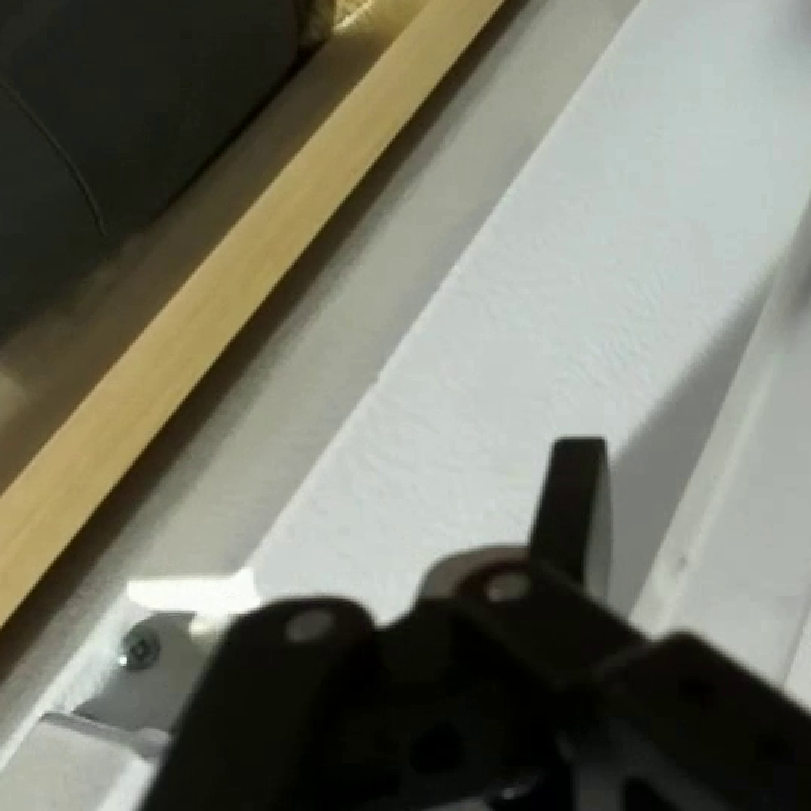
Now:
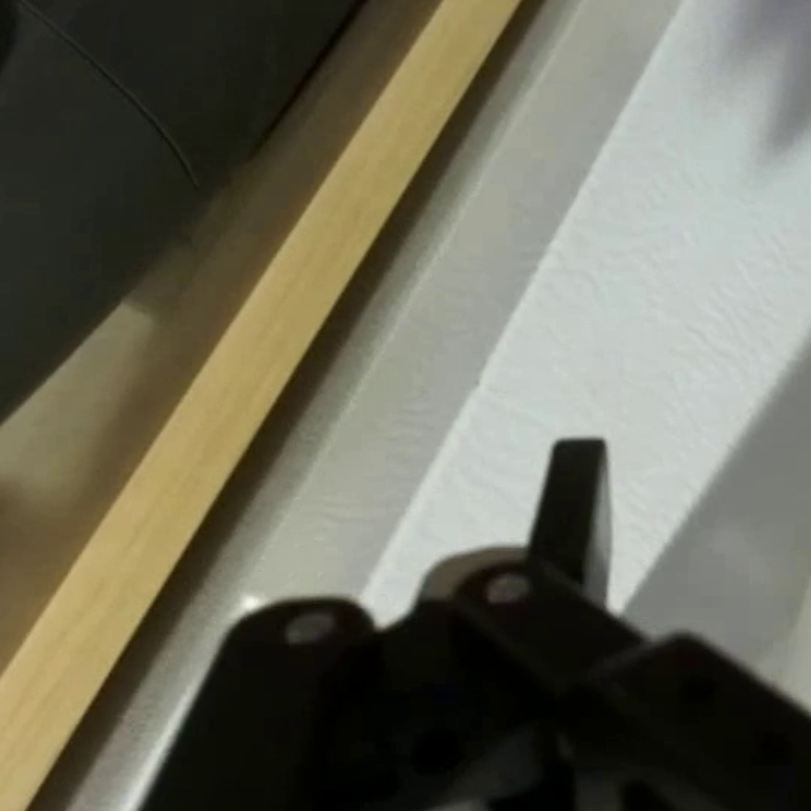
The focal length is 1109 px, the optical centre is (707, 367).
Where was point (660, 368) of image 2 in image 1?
[541, 389]
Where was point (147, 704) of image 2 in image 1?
[8, 693]
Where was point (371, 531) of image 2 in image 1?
[263, 507]
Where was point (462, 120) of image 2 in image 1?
[376, 181]
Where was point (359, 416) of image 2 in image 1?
[256, 423]
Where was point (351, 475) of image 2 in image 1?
[245, 469]
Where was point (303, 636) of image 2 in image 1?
on the gripper
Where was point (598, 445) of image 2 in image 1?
on the gripper
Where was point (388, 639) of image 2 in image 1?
on the gripper
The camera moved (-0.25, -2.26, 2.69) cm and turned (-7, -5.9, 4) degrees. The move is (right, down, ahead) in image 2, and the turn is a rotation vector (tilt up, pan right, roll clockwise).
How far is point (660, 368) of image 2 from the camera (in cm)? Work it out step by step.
Same point in image 1: (541, 389)
Lens distortion: small
Without the rotation = (541, 389) rotated by (7, 5.9, -4) degrees = (653, 261)
Parallax in y = 261 - 368 = -107 px
Pixels from centre = 261 - 367 = -106 px
Depth = (focal length · move down - pixels from centre · move ahead) / parallax = (1109 · (-2.26) - (-106) · 2.69) / (-107) = (-2506.34 - (-285.14)) / (-107) = -2221.2 / (-107) = 20.8 cm
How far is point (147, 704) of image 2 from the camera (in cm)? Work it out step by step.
Same point in image 1: (8, 693)
Lens distortion: small
Without the rotation = (8, 693) rotated by (7, 5.9, -4) degrees = (193, 576)
Parallax in y = 576 - 704 = -128 px
Pixels from centre = 576 - 367 = 209 px
Depth = (focal length · move down - pixels from centre · move ahead) / parallax = (1109 · (-2.26) - 209 · 2.69) / (-128) = (-2506.34 - 562.21) / (-128) = -3068.55 / (-128) = 24.0 cm
